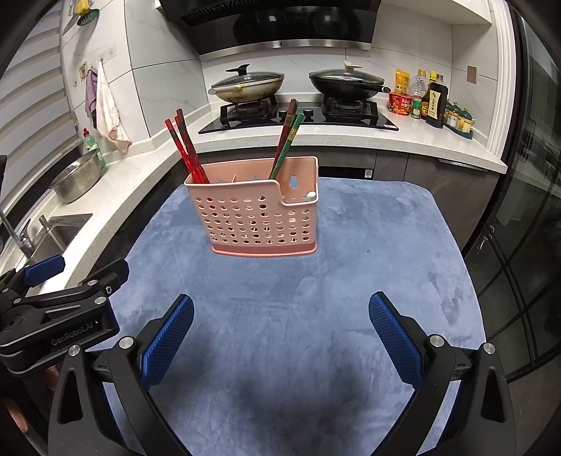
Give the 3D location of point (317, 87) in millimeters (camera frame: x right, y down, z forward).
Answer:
(146, -613, 741)

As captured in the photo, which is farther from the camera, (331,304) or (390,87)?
(390,87)

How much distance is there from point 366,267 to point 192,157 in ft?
1.046

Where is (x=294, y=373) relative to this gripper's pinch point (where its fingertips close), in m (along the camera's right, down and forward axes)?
(0.015, 0.133, 0.099)

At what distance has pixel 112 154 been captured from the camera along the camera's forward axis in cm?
69.9

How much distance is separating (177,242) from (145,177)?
283mm

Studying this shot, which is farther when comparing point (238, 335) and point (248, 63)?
point (248, 63)

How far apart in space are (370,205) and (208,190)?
1.062 feet

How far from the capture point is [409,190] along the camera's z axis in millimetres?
461

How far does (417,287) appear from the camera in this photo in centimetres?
28.9

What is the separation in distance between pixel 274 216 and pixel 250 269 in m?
0.102

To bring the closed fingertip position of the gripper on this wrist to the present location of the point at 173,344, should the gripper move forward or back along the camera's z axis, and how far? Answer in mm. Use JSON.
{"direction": "back", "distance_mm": 51}

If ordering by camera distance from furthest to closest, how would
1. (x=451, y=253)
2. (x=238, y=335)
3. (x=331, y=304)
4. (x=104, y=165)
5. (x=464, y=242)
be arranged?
(x=464, y=242) → (x=104, y=165) → (x=451, y=253) → (x=331, y=304) → (x=238, y=335)

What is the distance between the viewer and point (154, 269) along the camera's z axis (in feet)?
1.183

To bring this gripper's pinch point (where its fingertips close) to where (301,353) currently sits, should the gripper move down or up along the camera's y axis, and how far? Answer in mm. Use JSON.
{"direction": "down", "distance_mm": 112}

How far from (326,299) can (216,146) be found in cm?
61.1

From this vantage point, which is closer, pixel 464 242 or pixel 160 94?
pixel 160 94

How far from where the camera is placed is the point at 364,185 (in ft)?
1.587

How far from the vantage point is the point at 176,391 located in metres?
0.210

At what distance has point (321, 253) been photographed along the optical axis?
357 mm

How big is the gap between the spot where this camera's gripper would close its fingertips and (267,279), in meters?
0.205

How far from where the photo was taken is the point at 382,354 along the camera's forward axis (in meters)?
0.229

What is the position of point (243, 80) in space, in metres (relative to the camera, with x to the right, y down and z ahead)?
(-0.150, -0.605, 0.679)

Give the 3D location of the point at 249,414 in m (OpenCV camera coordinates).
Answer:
(-0.038, 0.213, 0.193)

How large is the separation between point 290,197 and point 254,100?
0.669 metres

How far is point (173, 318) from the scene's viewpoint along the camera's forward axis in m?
0.083

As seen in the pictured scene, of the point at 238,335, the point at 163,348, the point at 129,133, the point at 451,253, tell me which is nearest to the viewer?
the point at 163,348
